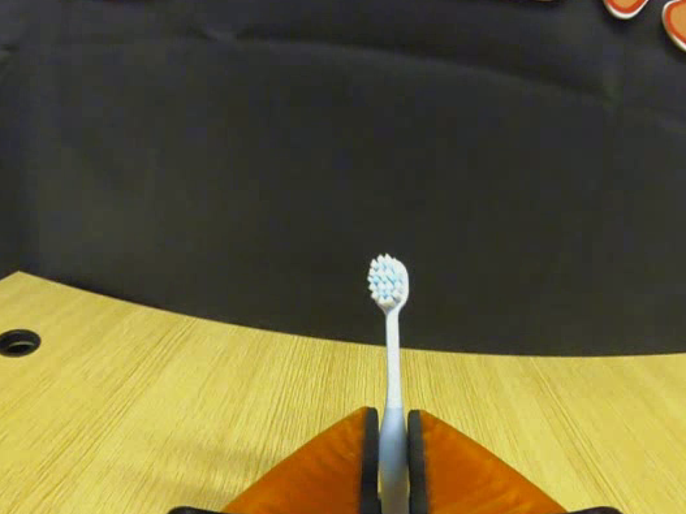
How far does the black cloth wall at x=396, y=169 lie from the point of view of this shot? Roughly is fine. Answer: Around 0.37 m.
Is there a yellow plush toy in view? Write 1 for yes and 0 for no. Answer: 0
